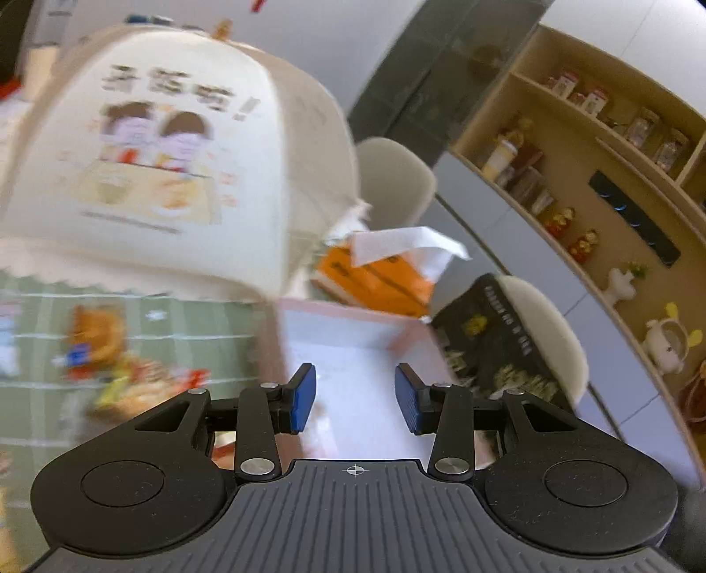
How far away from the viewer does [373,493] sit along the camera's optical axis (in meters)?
0.05

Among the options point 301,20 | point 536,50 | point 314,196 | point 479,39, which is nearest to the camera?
point 314,196

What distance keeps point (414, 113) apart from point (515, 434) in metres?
1.68

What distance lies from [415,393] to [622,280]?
4.056 ft

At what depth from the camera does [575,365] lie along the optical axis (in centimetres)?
57.4

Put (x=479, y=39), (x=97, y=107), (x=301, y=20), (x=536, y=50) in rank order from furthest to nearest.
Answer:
(x=301, y=20) > (x=479, y=39) > (x=536, y=50) > (x=97, y=107)

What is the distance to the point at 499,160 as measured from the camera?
1.17 meters

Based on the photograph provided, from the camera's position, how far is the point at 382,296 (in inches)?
16.65

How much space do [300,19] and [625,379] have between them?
2.10 m

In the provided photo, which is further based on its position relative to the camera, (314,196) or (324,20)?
(324,20)

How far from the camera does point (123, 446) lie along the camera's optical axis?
58 mm

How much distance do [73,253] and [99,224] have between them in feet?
0.14

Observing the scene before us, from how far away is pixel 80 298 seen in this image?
0.24 metres

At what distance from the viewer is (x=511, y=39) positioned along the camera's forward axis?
104.7cm

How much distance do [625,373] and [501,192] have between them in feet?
2.55

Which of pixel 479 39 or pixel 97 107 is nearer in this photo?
pixel 97 107

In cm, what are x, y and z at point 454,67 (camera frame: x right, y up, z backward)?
(48.6, 107.9, -127.1)

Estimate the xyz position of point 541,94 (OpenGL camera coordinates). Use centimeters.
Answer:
(76.4, 80.0, -100.3)

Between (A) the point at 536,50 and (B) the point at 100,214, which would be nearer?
(B) the point at 100,214

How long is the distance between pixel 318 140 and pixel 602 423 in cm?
111.5

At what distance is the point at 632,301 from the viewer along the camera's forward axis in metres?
0.87

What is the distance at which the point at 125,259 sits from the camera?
278 millimetres

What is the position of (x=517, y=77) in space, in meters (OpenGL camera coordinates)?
(0.681, 0.889, -1.035)
